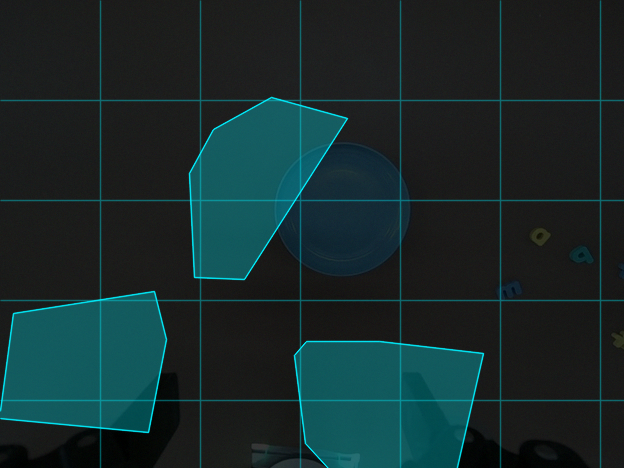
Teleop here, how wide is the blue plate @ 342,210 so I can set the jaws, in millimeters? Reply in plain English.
Approximately 198 millimeters.
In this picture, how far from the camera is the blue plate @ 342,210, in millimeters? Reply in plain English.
Depth: 568 millimeters.
